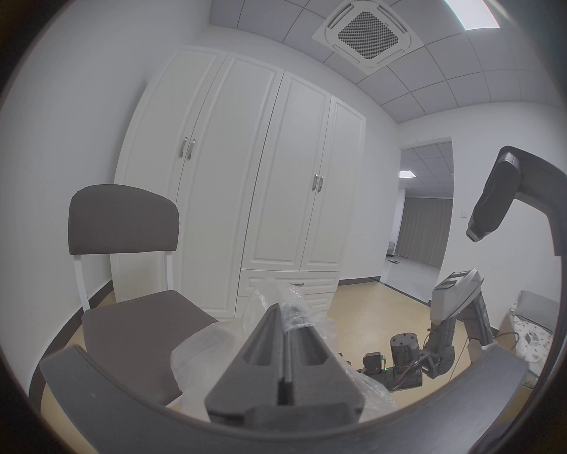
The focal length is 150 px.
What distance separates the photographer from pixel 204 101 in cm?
63.6

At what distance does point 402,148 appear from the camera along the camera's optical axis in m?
2.108

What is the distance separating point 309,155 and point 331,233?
0.565 m

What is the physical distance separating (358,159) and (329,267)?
0.883 m

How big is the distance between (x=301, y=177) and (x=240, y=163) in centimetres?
37.8

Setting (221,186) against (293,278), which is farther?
(293,278)

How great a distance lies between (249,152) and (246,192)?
0.226m

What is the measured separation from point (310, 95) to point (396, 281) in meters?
3.163

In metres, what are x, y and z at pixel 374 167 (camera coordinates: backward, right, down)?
(-1.918, 1.325, -0.863)

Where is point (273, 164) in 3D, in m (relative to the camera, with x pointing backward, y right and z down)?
(-0.846, -0.054, -0.365)

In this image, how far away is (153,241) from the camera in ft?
1.395

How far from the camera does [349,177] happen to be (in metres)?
1.071

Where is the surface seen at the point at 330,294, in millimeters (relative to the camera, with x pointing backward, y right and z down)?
(-1170, 392, 548)

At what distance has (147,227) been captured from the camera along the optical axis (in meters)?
0.403

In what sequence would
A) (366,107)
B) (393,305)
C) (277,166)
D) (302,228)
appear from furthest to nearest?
(366,107), (393,305), (302,228), (277,166)

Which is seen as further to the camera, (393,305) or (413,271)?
(413,271)

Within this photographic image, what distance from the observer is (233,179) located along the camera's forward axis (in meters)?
0.778

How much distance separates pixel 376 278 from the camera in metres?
2.307

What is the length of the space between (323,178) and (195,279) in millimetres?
1018

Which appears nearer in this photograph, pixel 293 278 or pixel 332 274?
pixel 293 278

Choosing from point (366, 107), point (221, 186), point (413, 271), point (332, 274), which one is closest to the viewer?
point (221, 186)

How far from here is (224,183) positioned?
0.763 metres

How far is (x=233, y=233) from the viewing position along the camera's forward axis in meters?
0.824
